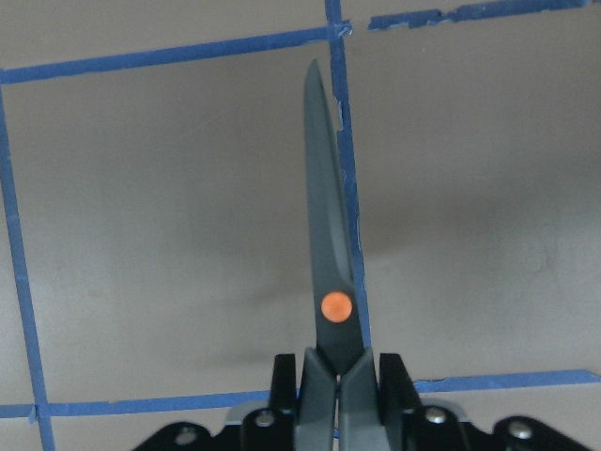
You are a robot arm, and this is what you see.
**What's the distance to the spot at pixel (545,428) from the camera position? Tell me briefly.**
Estimated at 0.106 m.

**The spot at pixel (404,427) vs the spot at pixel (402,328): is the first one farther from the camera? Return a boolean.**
False

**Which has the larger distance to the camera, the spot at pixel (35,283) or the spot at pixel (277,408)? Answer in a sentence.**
The spot at pixel (35,283) sits farther back.

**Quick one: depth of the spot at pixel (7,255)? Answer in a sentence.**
The depth is 0.315 m.

